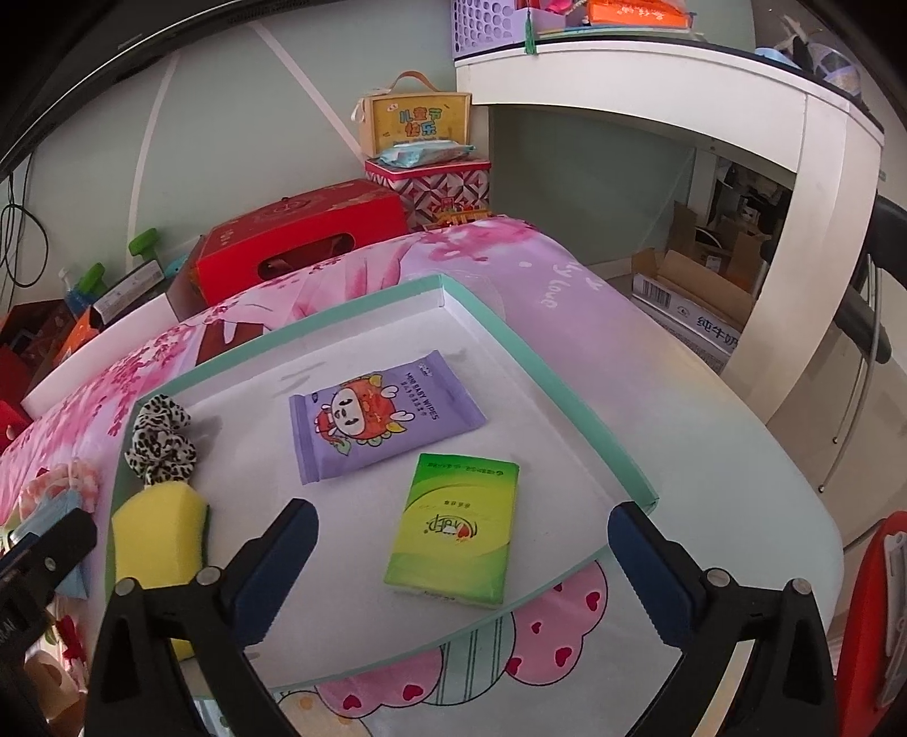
After mirroring the image top-to-bottom, which would appear higher, the purple wipes pack at (x=363, y=420) or the green tissue pack at (x=452, y=546)? -> the green tissue pack
To move the red box at (x=306, y=228) closer to the middle of the picture, which way would it have to go, left or right? -> right
If the photo were mistakenly rotated 180 degrees and then flipped left-to-right, which side of centre would the red box at (x=306, y=228) be on, right or left? -> left
If the photo were rotated a quarter turn counterclockwise, would the yellow sponge end up nearer the bottom or top? -> bottom
